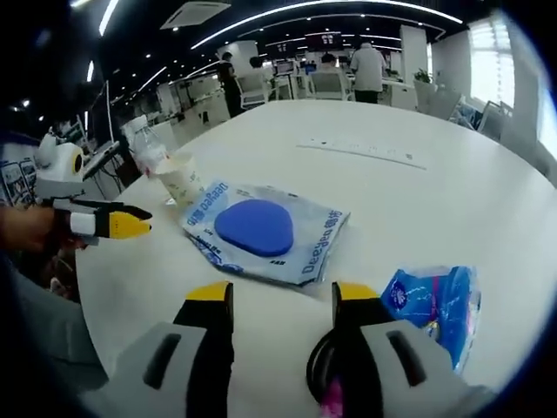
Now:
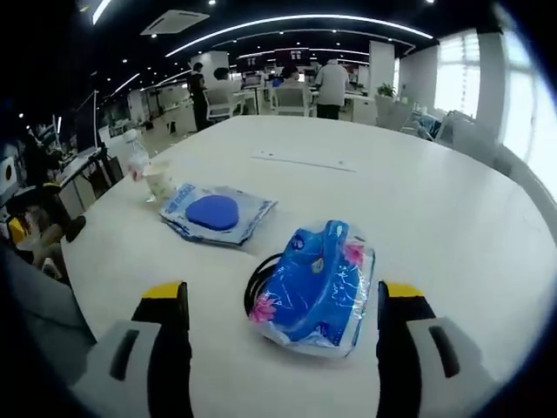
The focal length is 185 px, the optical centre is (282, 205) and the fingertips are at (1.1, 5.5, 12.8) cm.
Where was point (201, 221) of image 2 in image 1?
[238, 241]
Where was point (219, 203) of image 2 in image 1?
[263, 212]
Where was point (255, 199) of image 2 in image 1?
[315, 208]
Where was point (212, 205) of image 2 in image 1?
[253, 216]
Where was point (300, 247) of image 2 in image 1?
[401, 303]
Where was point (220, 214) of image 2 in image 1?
[265, 231]
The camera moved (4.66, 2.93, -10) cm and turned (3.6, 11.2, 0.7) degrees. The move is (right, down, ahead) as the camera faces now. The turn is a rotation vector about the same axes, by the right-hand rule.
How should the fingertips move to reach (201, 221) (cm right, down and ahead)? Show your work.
Match in image 1: (238, 241)
Lens distortion: small
Corrected for the turn = (238, 241) rotated by (-3.6, -11.2, -0.7) degrees = (197, 257)
Disparity in y = 257 - 221 = 36 px
Pixels from centre = 257 - 205 = 52 px
Depth = (focal length * move down - pixels from centre * move ahead) / disparity = (185 * 2.93 - 52 * (-10)) / 36 = (542.05 - (-520)) / 36 = 1062.05 / 36 = 29.5 cm
Right of the camera ~ -13.8 cm
Down from the camera ~ 2.7 cm
Offset = (right, down, depth) - fingertips = (-13.8, 2.7, 29.5) - (1.1, 5.5, 12.8) = (-14.9, -2.8, 16.7) cm
Between the fingers? no
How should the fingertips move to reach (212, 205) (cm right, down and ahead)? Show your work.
Match in image 1: (253, 216)
Lens distortion: small
Corrected for the turn = (253, 216) rotated by (-3.6, -11.2, -0.7) degrees = (214, 229)
Disparity in y = 229 - 205 = 24 px
Pixels from centre = 229 - 205 = 24 px
Depth = (focal length * move down - pixels from centre * move ahead) / disparity = (185 * 2.93 - 24 * (-10)) / 24 = (542.05 - (-240)) / 24 = 782.05 / 24 = 32.6 cm
Right of the camera ~ -12.9 cm
Down from the camera ~ 0.0 cm
Offset = (right, down, depth) - fingertips = (-12.9, 0.0, 32.6) - (1.1, 5.5, 12.8) = (-14.0, -5.5, 19.8) cm
Between the fingers? no
